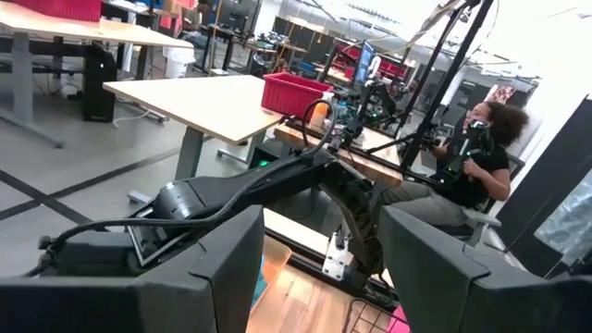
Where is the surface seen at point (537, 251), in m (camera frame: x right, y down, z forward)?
(2.364, 0.808, 2.919)

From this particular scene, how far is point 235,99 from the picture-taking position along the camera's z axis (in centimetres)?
197.3

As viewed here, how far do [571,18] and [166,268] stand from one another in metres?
5.688

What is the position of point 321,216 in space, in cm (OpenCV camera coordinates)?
(20.3, 41.4, 260.2)

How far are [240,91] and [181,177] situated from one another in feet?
2.686

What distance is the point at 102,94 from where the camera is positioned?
110.67 inches

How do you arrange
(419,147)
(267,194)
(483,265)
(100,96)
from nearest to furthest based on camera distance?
1. (483,265)
2. (267,194)
3. (419,147)
4. (100,96)

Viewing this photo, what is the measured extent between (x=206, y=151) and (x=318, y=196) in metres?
1.221

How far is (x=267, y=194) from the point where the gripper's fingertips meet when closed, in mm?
256

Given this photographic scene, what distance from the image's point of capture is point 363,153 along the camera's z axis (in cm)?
177.4

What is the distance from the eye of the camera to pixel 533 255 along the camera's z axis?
9.679ft

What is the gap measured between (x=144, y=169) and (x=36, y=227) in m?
0.895

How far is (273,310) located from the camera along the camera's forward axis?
593mm

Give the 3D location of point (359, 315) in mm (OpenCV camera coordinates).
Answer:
(131, 314, 638)

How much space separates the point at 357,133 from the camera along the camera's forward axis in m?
1.781

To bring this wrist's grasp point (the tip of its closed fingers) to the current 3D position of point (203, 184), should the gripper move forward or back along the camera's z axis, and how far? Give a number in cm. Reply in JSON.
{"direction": "forward", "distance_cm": 22.2}

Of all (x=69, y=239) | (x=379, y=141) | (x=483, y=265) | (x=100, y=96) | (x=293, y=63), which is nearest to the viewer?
(x=483, y=265)

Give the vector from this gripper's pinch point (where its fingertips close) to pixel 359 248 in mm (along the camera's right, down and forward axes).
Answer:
(119, 148, 522)

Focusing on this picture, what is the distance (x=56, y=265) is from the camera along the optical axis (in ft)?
0.872

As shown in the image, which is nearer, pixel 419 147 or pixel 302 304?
pixel 302 304

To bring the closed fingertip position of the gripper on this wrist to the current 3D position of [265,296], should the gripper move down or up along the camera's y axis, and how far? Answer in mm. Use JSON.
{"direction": "down", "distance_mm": 241}

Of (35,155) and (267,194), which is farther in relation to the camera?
(35,155)

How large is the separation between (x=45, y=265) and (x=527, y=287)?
363 millimetres

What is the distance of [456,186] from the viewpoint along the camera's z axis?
165.9cm

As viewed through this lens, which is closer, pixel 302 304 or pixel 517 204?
pixel 302 304

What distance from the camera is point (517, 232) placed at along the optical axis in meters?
3.247

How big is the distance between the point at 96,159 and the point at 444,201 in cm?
246.6
